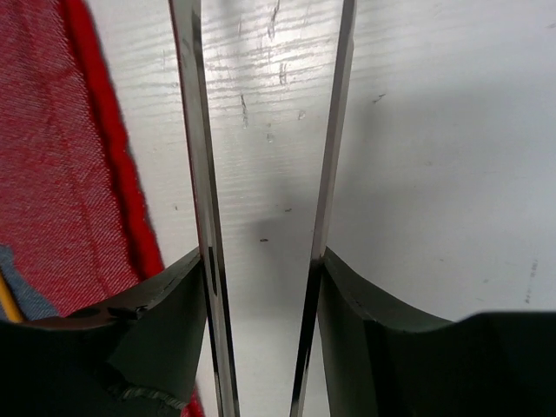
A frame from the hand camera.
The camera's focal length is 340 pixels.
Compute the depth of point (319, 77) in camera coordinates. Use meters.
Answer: I'd estimate 0.155 m.
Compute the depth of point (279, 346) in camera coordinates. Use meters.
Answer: I'd estimate 0.208 m.
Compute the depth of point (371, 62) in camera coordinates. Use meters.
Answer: I'd estimate 0.151 m.
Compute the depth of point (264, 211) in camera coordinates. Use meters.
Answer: I'd estimate 0.180 m.
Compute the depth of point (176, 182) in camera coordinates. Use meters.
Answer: I'd estimate 0.180 m.
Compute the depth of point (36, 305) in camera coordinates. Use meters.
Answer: I'd estimate 0.209 m.
